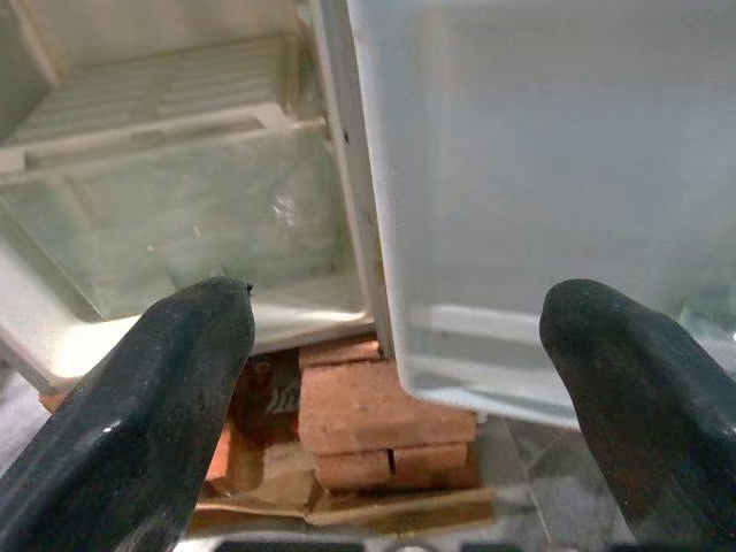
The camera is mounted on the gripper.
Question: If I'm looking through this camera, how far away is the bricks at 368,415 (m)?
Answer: About 0.573 m.

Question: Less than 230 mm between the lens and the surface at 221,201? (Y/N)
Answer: N.

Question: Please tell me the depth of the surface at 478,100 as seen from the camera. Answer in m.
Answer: About 0.266 m.

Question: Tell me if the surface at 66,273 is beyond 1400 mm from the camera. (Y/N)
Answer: N.

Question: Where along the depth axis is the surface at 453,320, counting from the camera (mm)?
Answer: About 386 mm.

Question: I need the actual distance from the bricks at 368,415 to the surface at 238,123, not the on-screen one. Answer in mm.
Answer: About 367 mm.

